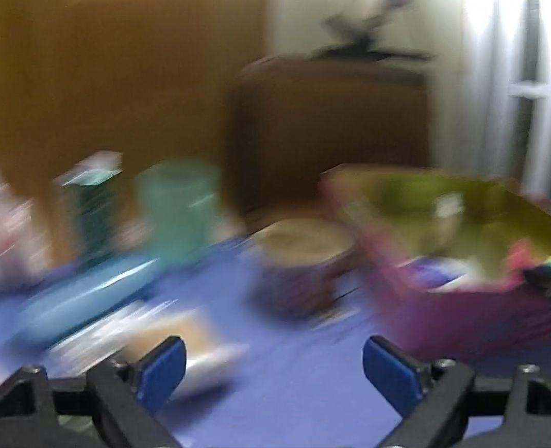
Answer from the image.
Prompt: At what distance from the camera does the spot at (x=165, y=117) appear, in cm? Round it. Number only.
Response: 47

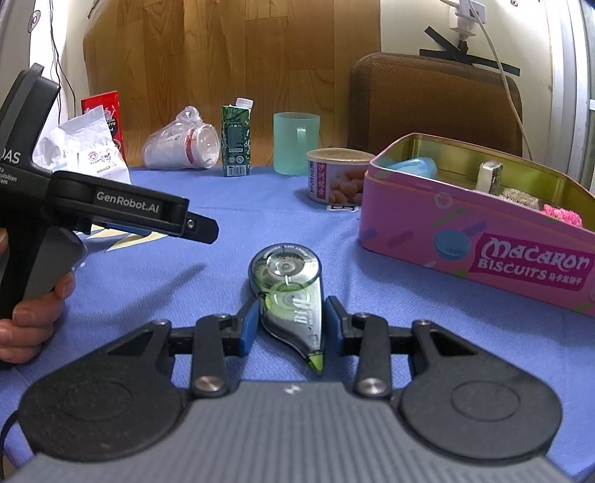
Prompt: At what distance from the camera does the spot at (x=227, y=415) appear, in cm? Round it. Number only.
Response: 5

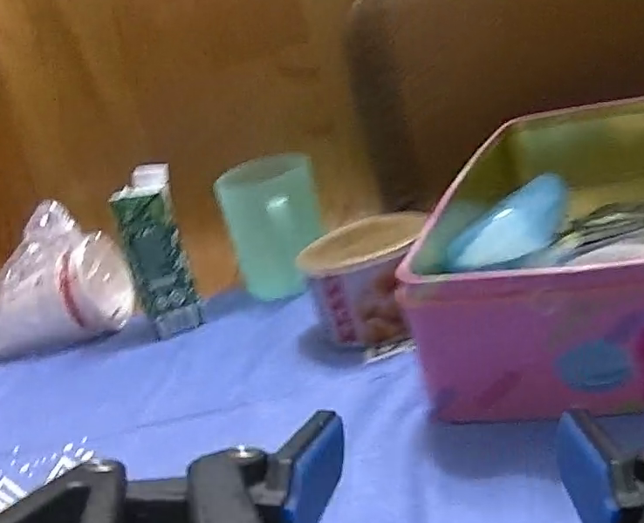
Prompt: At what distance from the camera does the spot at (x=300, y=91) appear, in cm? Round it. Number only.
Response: 59

